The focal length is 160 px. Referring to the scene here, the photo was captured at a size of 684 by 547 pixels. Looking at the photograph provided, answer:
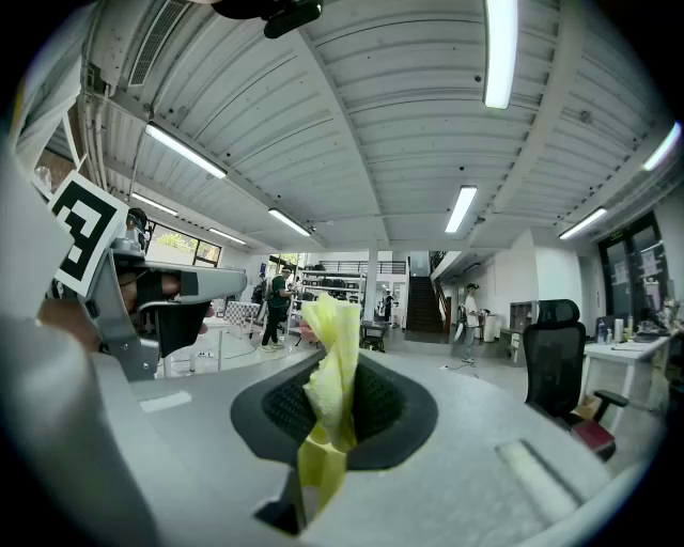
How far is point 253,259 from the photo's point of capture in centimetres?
507.0

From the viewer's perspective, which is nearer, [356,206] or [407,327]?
[356,206]

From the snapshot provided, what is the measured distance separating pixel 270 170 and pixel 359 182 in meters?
1.333

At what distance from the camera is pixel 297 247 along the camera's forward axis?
4838 millimetres

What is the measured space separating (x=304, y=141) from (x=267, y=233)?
3.265 metres

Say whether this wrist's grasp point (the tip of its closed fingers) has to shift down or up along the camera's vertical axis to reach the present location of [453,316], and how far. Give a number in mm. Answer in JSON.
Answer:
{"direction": "down", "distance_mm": 1434}

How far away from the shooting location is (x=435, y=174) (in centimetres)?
178.1

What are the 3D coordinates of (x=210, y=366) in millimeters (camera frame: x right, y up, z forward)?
(-1660, -1252, 1563)

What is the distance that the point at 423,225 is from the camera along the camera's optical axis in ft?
10.292

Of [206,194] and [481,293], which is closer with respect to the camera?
[206,194]

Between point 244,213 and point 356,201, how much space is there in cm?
255.6

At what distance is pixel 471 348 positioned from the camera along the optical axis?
2779 millimetres

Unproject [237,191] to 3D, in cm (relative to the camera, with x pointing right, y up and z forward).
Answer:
(-186.9, 145.1, 253.3)

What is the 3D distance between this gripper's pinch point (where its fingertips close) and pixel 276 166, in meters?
2.590

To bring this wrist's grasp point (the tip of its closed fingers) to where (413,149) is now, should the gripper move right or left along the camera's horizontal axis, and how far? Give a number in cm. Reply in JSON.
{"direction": "right", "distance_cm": 85.8}

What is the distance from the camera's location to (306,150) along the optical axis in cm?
170.9

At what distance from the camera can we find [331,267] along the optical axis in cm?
510.3

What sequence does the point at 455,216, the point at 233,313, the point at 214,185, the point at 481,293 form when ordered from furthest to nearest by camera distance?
1. the point at 481,293
2. the point at 233,313
3. the point at 214,185
4. the point at 455,216

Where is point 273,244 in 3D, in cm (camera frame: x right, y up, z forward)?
(-201.6, 79.7, 471.6)

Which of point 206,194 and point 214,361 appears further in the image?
point 206,194

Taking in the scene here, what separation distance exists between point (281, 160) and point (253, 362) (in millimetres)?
2937

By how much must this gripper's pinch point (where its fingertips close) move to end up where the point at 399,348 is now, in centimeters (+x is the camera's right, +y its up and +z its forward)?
(142.2, -179.8, 332.7)

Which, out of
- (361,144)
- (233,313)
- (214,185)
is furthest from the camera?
(233,313)

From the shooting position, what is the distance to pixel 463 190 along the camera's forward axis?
147.9cm

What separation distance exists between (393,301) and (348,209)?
3160 mm

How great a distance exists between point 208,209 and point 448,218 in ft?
17.293

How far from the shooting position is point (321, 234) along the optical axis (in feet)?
14.140
